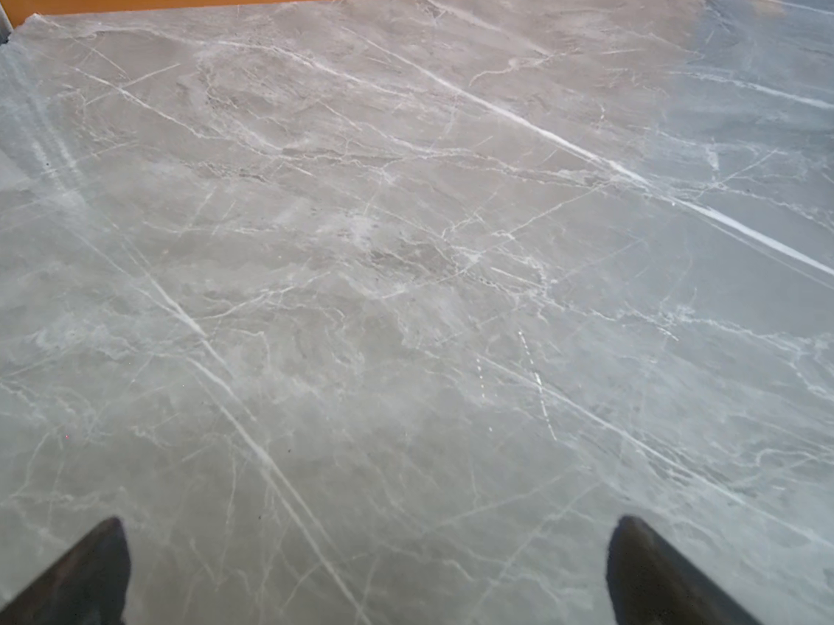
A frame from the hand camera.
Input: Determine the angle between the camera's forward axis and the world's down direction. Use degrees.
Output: ~36°
